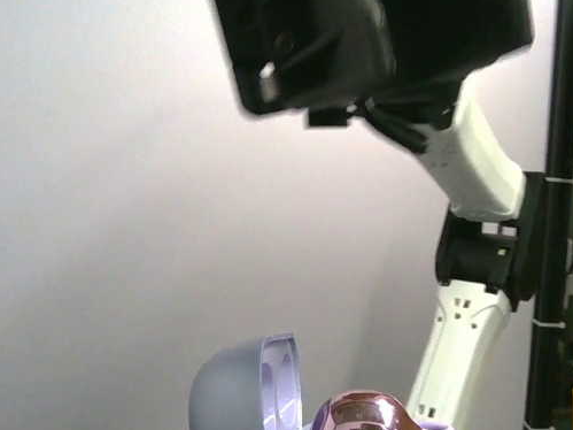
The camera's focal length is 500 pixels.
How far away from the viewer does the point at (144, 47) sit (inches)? 27.3 in
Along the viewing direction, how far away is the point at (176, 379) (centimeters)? 71.7 cm
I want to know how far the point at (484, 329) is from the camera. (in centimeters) 42.5 cm
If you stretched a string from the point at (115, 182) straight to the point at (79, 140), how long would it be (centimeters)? 6.9 cm
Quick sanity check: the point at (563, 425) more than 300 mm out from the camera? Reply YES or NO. YES
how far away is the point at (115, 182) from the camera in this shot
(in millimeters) 707 mm
